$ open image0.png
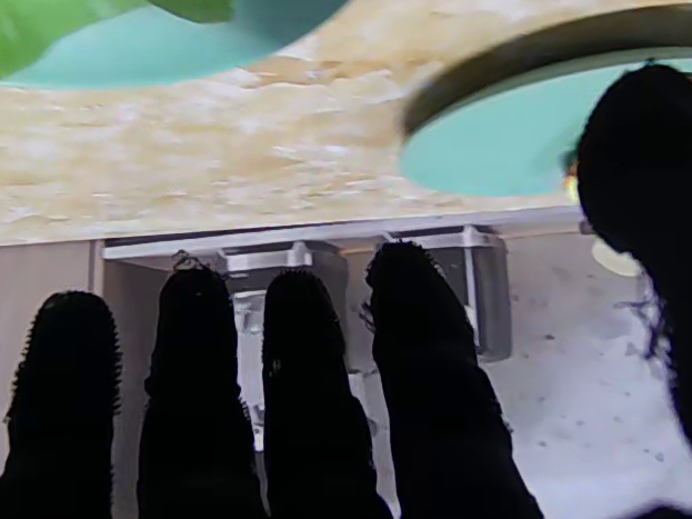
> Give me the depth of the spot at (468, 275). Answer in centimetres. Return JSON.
{"answer_cm": 52.2}
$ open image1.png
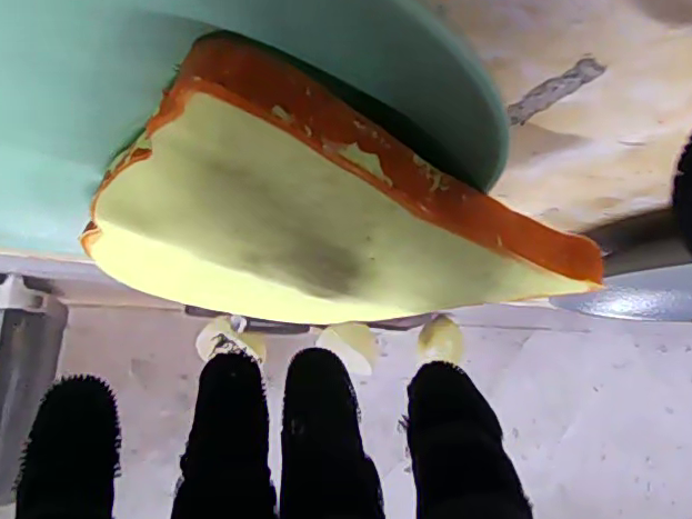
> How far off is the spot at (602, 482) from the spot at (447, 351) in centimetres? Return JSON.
{"answer_cm": 18.7}
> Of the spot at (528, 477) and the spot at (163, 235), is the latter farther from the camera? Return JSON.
{"answer": false}
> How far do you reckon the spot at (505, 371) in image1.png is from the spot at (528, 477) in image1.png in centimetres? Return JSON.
{"answer_cm": 8.2}
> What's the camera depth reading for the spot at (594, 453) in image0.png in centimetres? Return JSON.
{"answer_cm": 50.0}
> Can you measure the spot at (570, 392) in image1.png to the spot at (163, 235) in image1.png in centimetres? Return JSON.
{"answer_cm": 44.4}
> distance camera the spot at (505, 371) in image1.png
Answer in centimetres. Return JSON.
{"answer_cm": 49.6}
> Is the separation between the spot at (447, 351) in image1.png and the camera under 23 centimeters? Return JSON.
{"answer": false}
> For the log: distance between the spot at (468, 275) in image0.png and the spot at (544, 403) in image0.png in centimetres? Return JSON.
{"answer_cm": 12.1}
